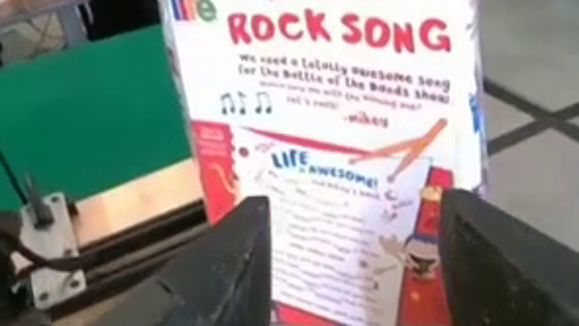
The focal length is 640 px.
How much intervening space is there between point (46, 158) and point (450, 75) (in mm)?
1455

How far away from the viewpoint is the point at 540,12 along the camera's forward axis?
3.043m

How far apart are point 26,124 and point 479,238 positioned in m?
1.739

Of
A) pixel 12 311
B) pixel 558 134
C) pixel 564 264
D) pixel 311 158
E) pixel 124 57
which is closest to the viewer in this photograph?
pixel 564 264

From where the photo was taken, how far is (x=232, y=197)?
1.592ft

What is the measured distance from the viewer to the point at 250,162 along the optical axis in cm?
46.2

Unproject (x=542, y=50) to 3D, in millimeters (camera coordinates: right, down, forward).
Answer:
(1091, -489, 2723)

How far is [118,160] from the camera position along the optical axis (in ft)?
5.376

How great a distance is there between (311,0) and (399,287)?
0.675ft

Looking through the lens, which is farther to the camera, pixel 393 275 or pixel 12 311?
pixel 12 311

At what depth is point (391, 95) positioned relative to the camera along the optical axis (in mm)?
385

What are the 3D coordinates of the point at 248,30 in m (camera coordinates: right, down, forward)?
(-0.027, -0.086, 0.409)

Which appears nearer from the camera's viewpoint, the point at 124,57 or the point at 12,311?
the point at 12,311

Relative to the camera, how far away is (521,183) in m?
2.026

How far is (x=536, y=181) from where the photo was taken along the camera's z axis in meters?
2.021

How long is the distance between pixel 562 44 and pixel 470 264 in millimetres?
2943

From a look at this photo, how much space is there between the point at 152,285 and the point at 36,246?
2.232 ft

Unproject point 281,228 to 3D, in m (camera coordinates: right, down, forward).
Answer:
(-0.006, 0.048, 0.476)

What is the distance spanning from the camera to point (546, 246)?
8.3cm

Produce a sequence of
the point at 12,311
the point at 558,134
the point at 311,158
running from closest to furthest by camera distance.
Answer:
the point at 311,158
the point at 12,311
the point at 558,134

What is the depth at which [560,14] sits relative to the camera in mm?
2985

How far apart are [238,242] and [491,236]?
1.34 inches

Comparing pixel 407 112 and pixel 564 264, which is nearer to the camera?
pixel 564 264
